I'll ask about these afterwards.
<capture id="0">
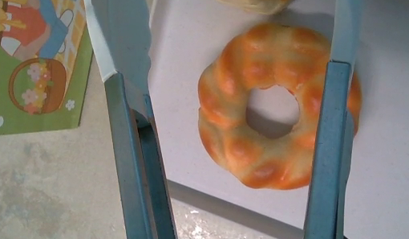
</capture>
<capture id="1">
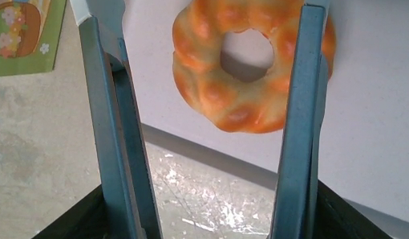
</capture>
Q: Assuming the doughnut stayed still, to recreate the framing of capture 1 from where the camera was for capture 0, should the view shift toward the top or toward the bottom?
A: Toward the bottom
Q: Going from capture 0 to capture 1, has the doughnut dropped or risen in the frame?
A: Risen
